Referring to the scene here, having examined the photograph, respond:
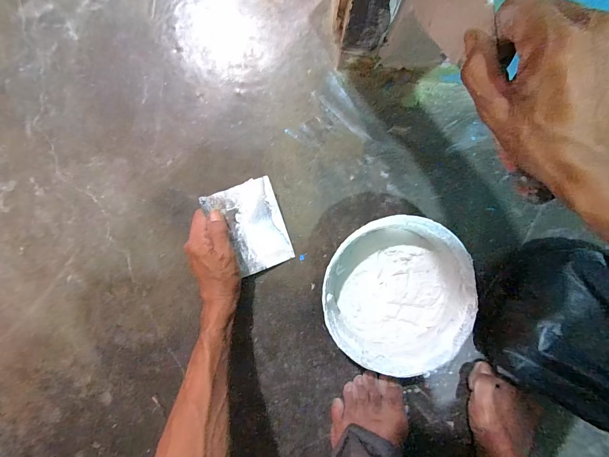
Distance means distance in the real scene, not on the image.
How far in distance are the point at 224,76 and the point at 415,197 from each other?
0.314 metres

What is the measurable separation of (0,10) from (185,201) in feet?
1.191

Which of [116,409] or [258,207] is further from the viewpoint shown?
[116,409]

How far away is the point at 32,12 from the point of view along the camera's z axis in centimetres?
43.9

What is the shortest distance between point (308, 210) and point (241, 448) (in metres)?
0.338

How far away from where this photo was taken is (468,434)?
1.475 ft

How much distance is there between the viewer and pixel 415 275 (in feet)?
1.458

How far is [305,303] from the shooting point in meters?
0.459

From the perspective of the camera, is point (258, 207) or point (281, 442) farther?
point (281, 442)

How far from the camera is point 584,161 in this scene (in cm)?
18.8

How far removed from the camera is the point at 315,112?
44.6 centimetres

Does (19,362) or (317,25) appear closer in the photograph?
(317,25)

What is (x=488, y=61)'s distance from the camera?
20.9 centimetres

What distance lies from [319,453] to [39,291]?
1.529 ft

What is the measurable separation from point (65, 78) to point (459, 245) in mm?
566

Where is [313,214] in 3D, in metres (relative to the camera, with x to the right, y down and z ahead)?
(0.013, -0.020, 0.453)

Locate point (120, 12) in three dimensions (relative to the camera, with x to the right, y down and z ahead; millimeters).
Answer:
(-251, -295, 441)

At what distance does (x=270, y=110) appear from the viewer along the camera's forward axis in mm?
445

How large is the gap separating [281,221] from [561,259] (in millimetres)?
353

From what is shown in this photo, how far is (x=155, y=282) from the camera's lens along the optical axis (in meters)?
0.458

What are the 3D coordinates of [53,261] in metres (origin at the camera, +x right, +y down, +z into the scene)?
(-0.355, 0.047, 0.459)
